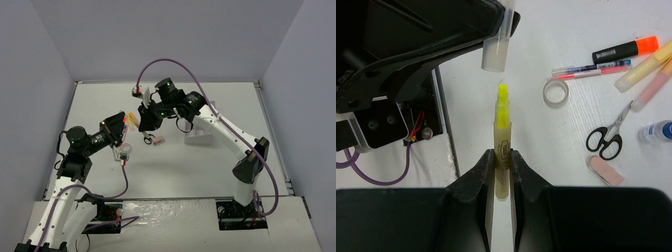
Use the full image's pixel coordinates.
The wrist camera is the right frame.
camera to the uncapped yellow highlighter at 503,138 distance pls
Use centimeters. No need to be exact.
13 cm
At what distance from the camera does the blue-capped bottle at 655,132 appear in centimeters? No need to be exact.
29 cm
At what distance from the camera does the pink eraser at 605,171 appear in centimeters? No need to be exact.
34 cm
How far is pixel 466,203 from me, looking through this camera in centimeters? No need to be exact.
4 cm
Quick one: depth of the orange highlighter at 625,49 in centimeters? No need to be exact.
37 cm
